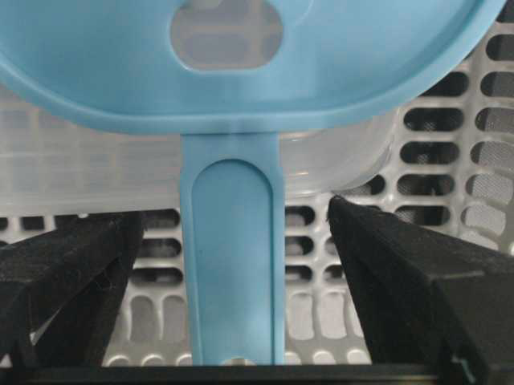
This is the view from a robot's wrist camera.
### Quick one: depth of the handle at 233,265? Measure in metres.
0.133 metres.

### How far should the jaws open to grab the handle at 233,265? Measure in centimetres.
2.6 centimetres.

